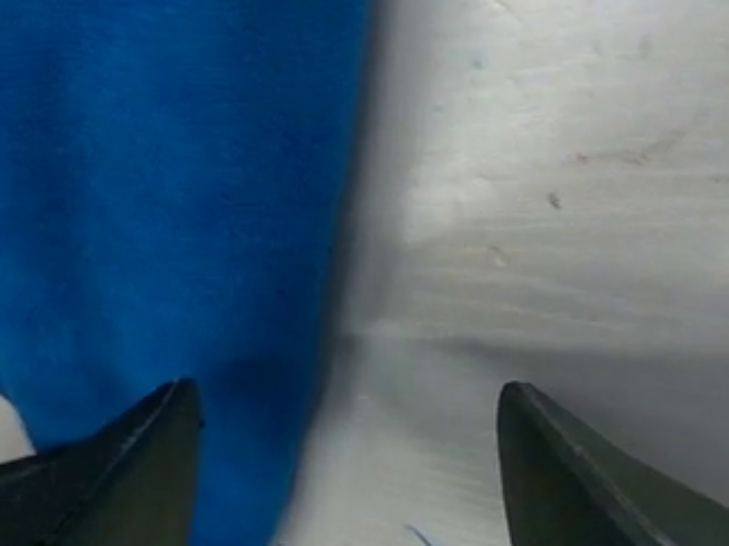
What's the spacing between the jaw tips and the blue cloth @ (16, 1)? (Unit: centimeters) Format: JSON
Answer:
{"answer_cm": 8.0}
